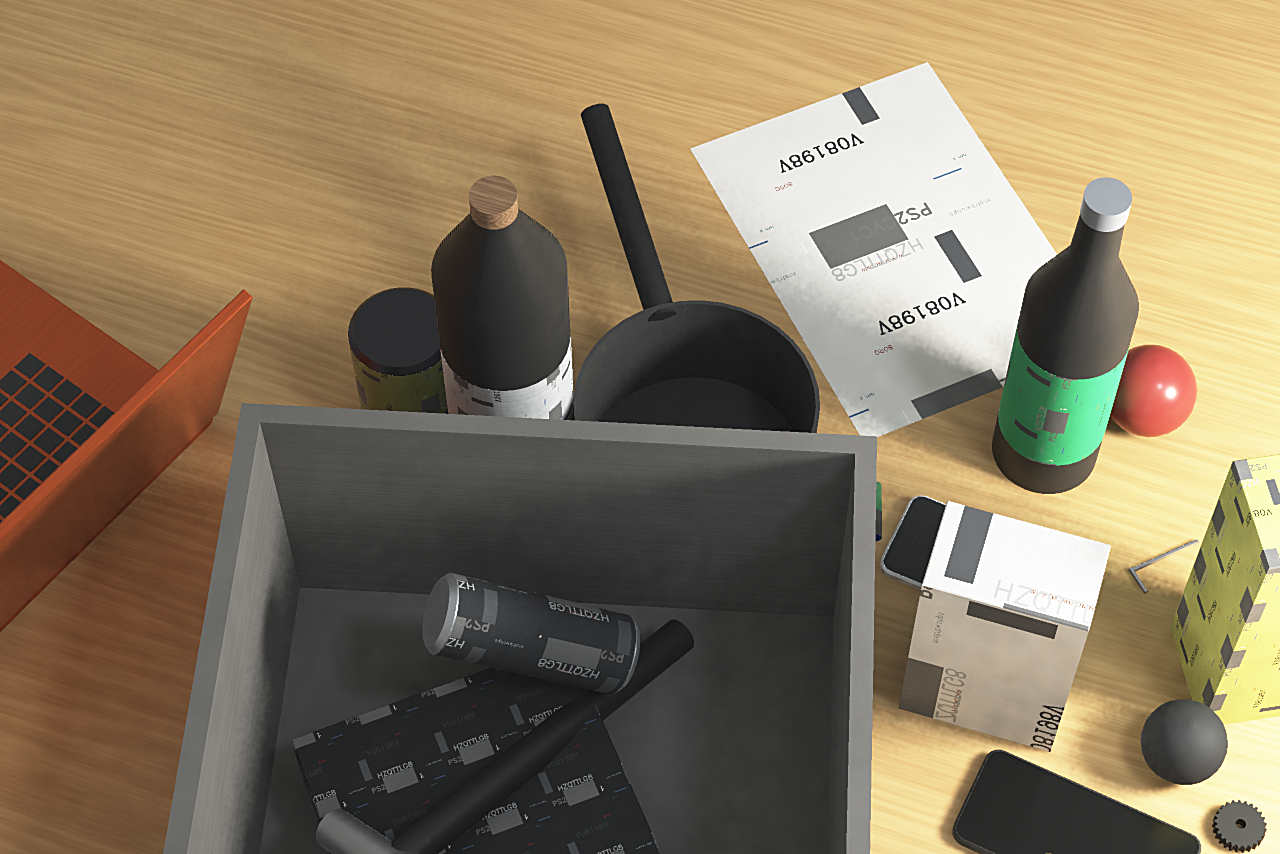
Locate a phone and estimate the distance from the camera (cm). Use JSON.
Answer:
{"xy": [1055, 816], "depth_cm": 168.0}

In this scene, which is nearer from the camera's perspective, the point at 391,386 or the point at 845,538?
the point at 845,538

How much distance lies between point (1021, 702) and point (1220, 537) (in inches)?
6.67

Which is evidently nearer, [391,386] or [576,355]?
[391,386]

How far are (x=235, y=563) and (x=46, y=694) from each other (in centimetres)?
27.4

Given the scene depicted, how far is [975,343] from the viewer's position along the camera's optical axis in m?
1.889

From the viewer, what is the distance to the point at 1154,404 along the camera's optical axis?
1.796m

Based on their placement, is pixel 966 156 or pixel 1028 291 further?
pixel 966 156

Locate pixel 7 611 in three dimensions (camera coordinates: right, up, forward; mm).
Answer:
(-432, -126, 1736)

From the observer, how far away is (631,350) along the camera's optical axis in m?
1.817

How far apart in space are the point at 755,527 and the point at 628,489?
9.2cm

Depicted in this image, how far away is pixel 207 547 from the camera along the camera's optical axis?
1.799m

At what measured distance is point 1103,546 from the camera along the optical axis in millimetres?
1595

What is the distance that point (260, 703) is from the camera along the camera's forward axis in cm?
164.8

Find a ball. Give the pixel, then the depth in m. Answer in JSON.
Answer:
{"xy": [1184, 742], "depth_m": 1.658}

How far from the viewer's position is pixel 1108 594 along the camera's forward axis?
1.777 metres

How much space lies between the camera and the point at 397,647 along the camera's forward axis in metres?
1.753

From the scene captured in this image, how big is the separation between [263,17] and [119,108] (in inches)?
5.60

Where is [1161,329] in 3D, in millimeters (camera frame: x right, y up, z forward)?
(389, 73, 1896)
